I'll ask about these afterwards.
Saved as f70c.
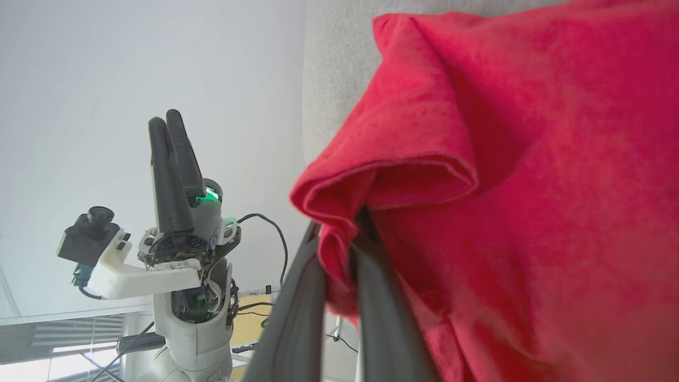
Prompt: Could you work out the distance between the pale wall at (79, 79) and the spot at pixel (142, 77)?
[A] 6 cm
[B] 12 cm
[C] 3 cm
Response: B

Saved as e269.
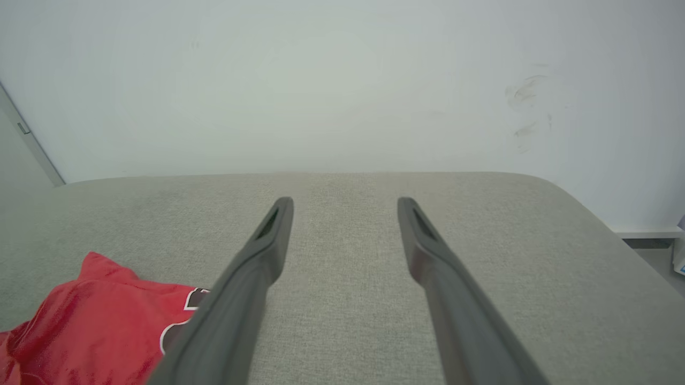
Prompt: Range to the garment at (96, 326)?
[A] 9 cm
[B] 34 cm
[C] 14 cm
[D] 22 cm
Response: D

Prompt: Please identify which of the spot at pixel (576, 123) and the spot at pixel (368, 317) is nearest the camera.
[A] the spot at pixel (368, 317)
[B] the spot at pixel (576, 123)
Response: A

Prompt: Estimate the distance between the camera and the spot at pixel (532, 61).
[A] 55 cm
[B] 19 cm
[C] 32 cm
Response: A

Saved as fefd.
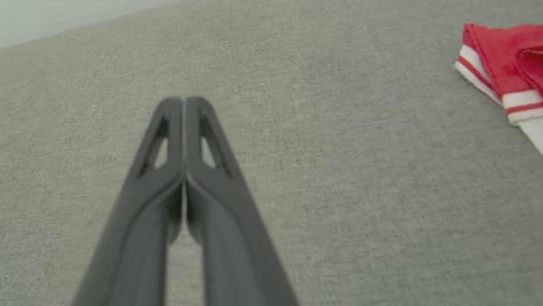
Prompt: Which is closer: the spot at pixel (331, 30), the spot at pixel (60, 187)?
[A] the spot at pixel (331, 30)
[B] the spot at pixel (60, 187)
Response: B

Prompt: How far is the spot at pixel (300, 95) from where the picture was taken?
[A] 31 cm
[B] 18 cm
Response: A

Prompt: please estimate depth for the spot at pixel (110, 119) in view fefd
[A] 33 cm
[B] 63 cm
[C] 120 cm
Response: A

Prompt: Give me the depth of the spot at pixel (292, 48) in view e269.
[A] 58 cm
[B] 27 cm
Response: A

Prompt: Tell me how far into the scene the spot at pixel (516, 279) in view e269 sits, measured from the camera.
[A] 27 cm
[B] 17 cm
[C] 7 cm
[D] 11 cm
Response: A

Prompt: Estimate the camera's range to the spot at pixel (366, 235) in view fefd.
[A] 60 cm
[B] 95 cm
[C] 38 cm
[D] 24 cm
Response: D

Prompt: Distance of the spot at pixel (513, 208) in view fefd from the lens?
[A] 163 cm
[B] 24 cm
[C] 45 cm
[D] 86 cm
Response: B

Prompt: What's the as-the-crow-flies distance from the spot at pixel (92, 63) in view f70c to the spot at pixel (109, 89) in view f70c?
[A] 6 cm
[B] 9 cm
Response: A

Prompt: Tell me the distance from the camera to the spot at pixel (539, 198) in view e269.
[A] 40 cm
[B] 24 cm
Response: A

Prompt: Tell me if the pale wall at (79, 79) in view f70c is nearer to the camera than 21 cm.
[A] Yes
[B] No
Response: B

